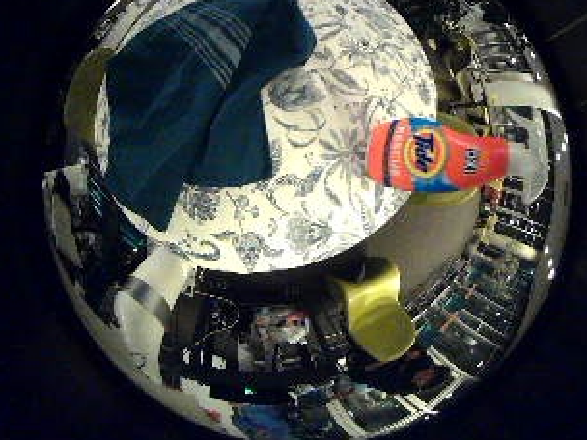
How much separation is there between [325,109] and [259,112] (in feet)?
0.348

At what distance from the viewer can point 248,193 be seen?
21.5 centimetres

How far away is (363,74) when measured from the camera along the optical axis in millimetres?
162

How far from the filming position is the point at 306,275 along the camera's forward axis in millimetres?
1434

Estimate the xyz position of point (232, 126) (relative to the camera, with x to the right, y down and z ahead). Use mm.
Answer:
(-79, -110, 148)

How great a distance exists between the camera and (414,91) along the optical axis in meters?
0.184

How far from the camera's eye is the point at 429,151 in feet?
0.366

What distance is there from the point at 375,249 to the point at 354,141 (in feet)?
5.181

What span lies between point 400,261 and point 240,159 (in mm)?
2192

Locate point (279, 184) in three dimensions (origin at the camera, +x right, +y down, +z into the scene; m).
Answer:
(-0.023, -0.054, 0.218)

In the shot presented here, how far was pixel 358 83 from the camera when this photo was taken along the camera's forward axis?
170 millimetres

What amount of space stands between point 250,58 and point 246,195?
19.1 centimetres

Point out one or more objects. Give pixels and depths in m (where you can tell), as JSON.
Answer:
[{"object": "round tabletop", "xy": [344, 197], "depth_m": 0.249}, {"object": "orange spray bottle", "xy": [437, 157], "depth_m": 0.104}, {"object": "crumpled dark blue cloth", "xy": [195, 103], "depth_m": 0.119}, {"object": "edge stand yellow-green chairs", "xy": [381, 309]}]

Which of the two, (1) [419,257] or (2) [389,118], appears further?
(1) [419,257]

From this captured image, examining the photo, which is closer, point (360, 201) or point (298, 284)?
point (360, 201)

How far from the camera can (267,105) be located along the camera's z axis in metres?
0.168

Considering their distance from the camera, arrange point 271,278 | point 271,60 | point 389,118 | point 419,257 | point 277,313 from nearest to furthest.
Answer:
point 271,60 → point 389,118 → point 277,313 → point 271,278 → point 419,257

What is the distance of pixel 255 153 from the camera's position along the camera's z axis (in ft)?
0.602
